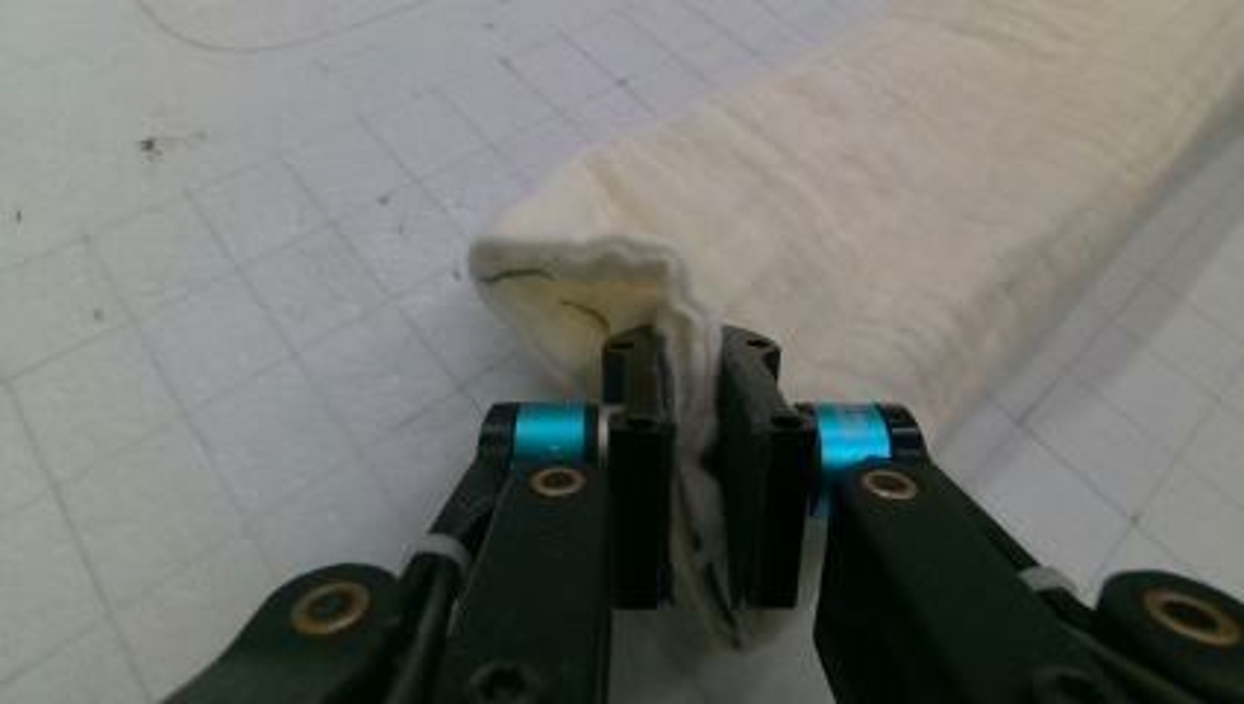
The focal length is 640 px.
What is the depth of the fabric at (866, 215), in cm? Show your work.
Actual size ≈ 9.1 cm
Endpoints: (729, 92), (1012, 347)
Apparent size = √((1012 − 729)² + (347 − 92)²) = 381 px
Distance = focal length × actual size ÷ apparent size = 640 × 9.1 ÷ 381 = 15.3 cm
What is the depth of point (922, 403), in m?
0.11
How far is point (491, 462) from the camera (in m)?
0.08
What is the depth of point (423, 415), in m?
0.11
